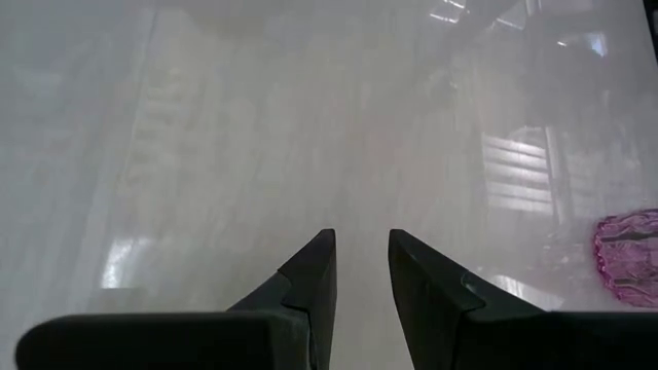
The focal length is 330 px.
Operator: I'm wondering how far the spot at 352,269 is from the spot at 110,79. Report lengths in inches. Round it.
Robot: ~6 in
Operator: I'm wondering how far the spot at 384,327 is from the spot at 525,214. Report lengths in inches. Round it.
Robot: ~5 in
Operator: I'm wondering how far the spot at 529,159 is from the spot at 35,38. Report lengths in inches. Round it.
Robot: ~12 in
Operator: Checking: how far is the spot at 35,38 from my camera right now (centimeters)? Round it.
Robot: ~15 cm
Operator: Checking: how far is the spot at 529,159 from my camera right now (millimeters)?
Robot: ~249 mm
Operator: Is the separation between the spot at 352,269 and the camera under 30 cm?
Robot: yes
